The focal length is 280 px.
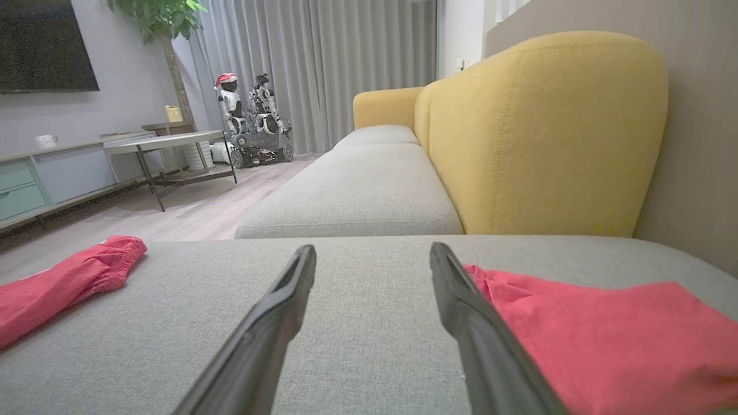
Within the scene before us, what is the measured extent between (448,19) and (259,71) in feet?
7.569

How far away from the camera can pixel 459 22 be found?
2094mm

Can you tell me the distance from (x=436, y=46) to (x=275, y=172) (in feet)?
7.506

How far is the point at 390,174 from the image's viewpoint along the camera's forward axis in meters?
0.878

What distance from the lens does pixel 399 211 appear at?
65.8cm

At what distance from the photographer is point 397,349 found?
0.248 meters

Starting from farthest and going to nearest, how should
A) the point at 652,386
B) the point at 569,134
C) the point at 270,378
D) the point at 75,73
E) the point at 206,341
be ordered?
the point at 75,73 → the point at 569,134 → the point at 206,341 → the point at 652,386 → the point at 270,378

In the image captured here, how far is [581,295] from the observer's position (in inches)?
9.66

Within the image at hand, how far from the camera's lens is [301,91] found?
3564mm

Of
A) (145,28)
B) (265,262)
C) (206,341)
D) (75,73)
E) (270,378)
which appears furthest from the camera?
(145,28)

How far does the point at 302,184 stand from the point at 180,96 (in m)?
3.120

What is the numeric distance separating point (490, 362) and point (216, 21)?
4543mm

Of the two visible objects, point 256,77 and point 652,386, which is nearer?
point 652,386

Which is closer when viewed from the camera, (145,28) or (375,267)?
(375,267)

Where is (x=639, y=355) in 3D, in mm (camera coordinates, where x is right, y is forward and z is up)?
(183, 185, -85)

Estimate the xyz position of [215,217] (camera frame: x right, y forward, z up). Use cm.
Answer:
(-95.7, 175.8, 8.7)

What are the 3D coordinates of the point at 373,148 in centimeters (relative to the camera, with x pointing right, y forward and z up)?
(1.8, 137.6, 40.0)

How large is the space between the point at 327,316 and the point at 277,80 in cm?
395.5

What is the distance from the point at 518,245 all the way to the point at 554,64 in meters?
0.304

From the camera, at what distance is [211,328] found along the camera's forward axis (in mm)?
288

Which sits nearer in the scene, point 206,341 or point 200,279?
point 206,341

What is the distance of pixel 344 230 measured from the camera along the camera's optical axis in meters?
0.645

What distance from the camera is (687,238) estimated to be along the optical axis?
17.90 inches
